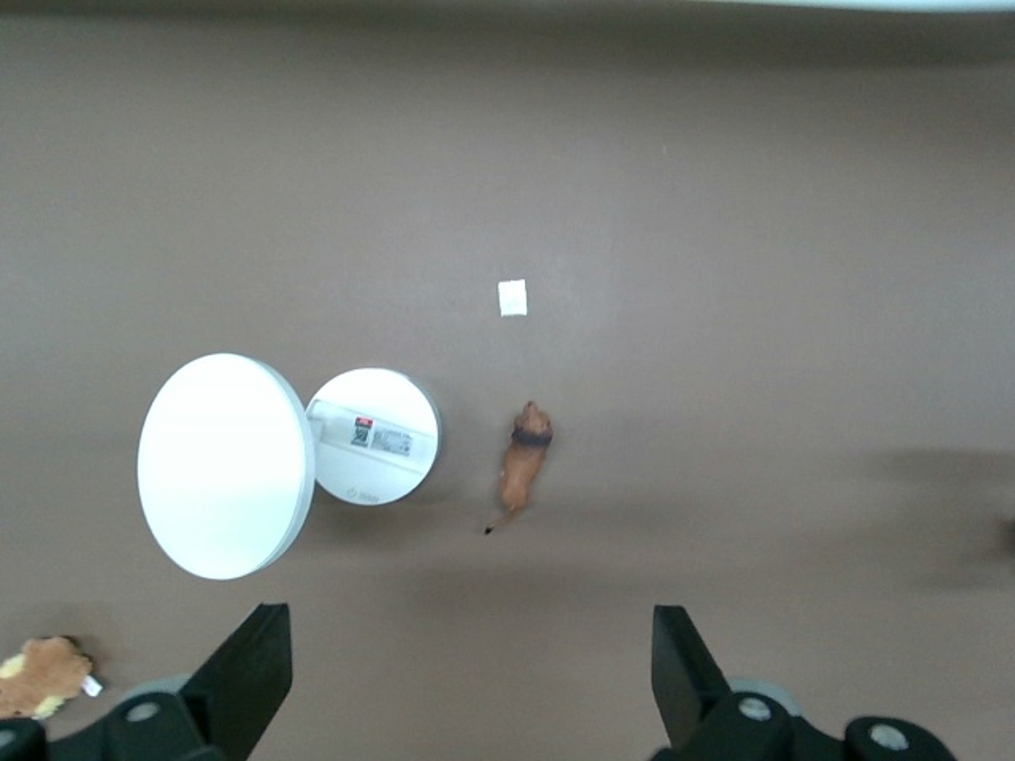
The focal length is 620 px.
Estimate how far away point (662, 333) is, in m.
0.56
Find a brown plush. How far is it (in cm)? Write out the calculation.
Pixel: (40, 679)
Endpoints: (50, 638), (50, 715)
Apparent size = 715 - 638 = 77 px
True size: about 6.6 cm
Distance = focal length * true size / apparent size = 620 * 6.6 / 77 = 53.1 cm
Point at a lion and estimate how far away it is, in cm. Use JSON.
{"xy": [524, 462], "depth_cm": 50.9}
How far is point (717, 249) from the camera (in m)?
0.56
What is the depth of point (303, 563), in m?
0.57
